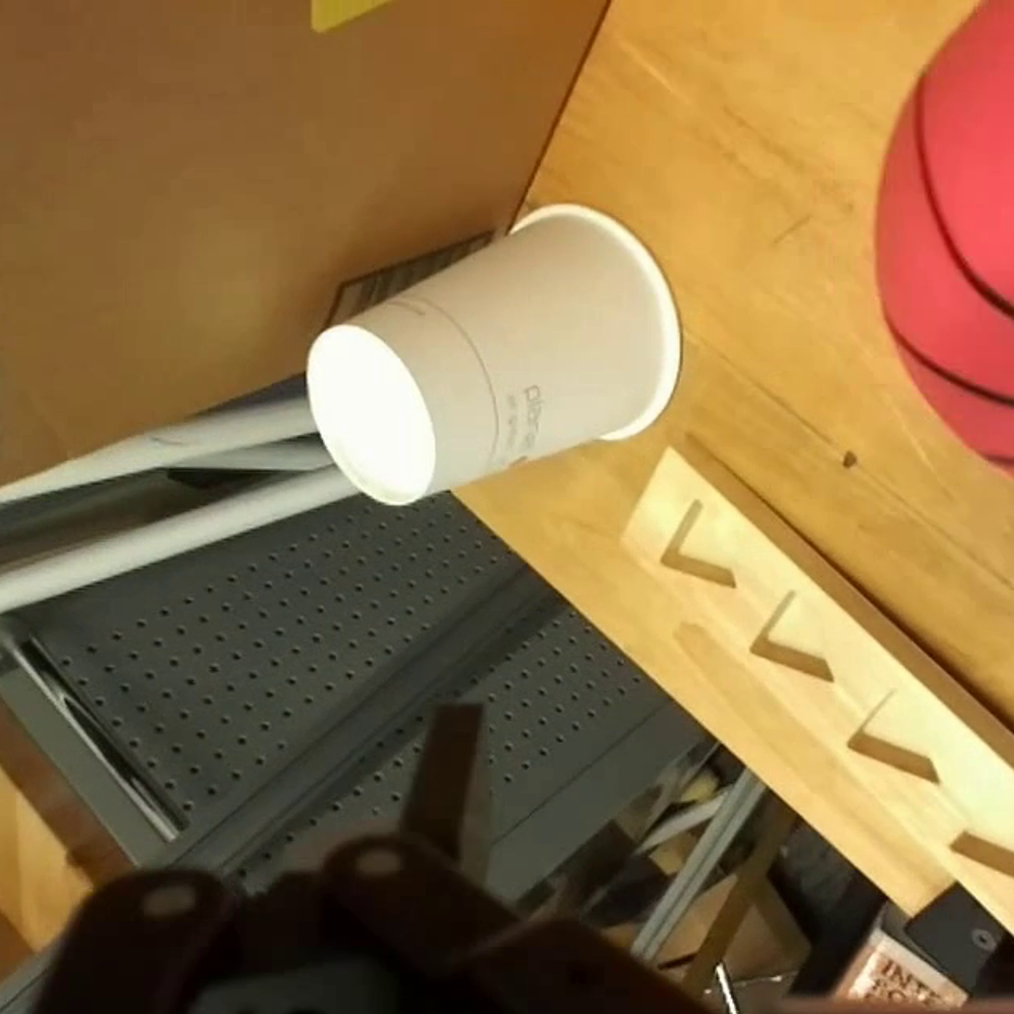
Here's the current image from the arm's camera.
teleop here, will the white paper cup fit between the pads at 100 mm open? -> yes
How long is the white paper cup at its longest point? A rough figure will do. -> 129 mm
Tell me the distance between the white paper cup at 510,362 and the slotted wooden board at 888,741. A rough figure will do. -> 185 mm
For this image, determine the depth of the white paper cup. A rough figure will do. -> 369 mm
